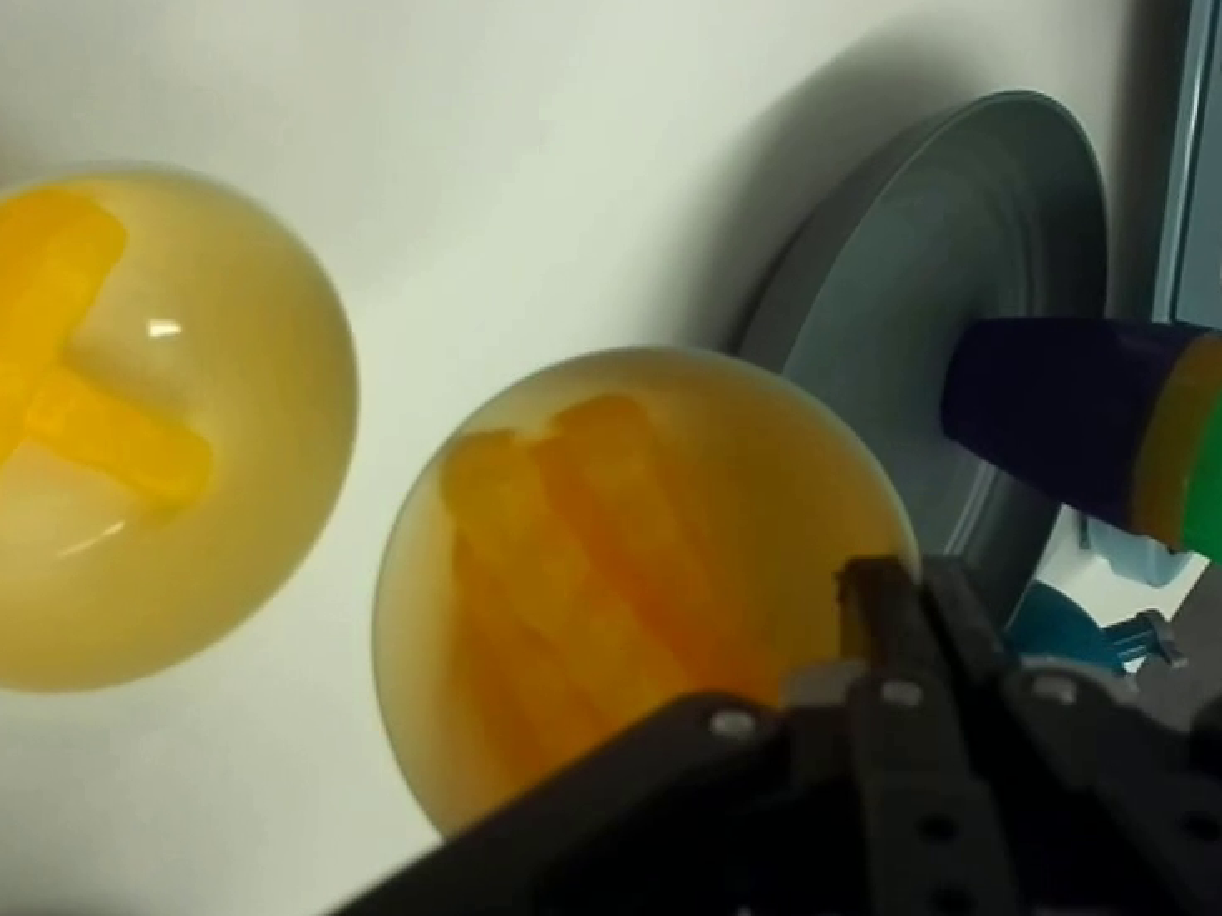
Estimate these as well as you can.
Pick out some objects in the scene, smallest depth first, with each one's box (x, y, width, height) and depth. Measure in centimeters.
- orange plastic piece: [441, 396, 339, 372]; 16.1 cm
- pale yellow bowl: [372, 347, 546, 488]; 16.8 cm
- dark gray round object: [740, 93, 367, 524]; 44.7 cm

